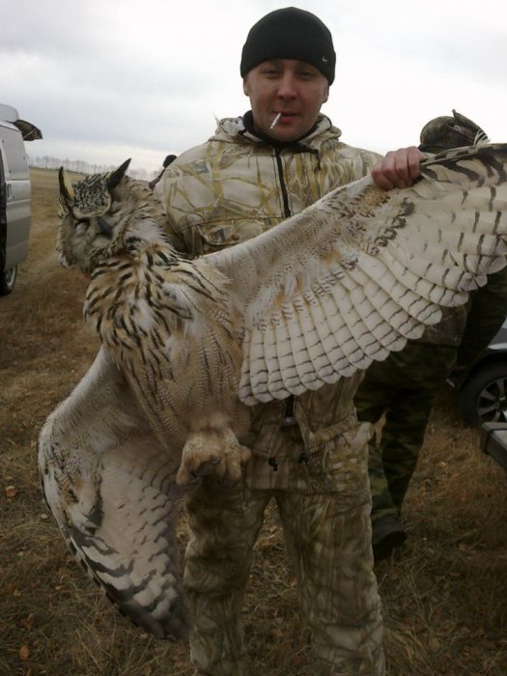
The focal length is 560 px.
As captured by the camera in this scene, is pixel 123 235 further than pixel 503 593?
No

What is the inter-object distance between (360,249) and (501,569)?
126 inches

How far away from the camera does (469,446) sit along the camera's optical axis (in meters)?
5.71

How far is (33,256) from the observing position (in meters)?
16.9

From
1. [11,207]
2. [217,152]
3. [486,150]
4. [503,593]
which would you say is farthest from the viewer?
[11,207]

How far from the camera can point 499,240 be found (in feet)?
5.81

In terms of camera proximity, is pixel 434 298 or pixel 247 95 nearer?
pixel 434 298

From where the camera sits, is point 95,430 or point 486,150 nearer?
point 486,150

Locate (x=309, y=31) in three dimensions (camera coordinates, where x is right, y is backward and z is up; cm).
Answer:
(23, -234, 128)

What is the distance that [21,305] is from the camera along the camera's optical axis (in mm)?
10922

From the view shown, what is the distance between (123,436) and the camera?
8.49 ft

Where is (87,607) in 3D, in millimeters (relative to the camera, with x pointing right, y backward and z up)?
(-1134, -3818, -1842)

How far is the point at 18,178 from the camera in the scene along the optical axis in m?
11.4

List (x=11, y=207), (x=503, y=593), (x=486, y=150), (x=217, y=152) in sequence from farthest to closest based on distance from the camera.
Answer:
(x=11, y=207) > (x=503, y=593) > (x=217, y=152) > (x=486, y=150)

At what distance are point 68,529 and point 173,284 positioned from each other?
4.19ft

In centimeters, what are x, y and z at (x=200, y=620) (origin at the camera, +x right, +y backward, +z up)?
(-25, -264, -133)

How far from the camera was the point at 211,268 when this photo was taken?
85.8 inches

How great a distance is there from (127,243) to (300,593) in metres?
1.75

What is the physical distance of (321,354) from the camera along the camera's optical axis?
2.02 m

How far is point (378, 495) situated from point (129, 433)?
89.4 inches

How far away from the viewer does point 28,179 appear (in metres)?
12.2

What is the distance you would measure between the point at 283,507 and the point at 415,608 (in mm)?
2018

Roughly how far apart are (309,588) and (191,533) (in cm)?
60
